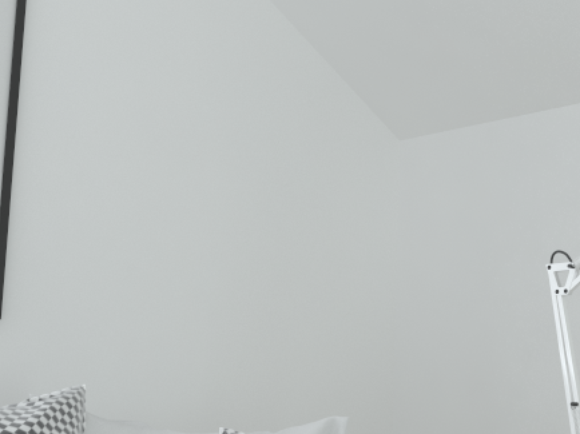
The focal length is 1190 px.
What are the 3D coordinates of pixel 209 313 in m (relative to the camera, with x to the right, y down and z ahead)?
(-0.19, 0.23, 2.92)

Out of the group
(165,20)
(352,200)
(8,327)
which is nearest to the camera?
(8,327)

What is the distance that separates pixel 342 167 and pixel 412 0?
22.1 inches

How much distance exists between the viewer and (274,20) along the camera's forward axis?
3.13 metres

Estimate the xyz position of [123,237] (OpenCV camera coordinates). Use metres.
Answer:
(-0.38, 0.05, 2.79)

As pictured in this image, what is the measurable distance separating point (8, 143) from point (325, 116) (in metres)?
0.91

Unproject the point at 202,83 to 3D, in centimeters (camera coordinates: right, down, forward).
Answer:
(-21, -33, 297)

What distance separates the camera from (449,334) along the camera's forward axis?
312 cm

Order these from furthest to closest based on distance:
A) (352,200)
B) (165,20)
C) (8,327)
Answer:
1. (352,200)
2. (165,20)
3. (8,327)

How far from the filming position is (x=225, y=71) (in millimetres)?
3019

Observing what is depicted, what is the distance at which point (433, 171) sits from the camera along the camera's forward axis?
3.25m

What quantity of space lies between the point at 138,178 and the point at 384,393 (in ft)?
3.06

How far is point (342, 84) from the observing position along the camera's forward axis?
3262 mm

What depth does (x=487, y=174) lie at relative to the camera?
309cm

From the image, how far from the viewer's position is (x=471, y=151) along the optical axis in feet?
10.3

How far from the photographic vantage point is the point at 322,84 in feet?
10.5

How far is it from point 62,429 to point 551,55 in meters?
1.42

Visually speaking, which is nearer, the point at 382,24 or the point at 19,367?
the point at 19,367

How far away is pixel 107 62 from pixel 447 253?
102 cm

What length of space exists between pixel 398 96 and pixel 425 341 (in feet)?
2.19

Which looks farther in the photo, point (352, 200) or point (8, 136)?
point (352, 200)

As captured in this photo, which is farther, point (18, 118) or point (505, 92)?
point (505, 92)

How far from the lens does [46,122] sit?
2704mm
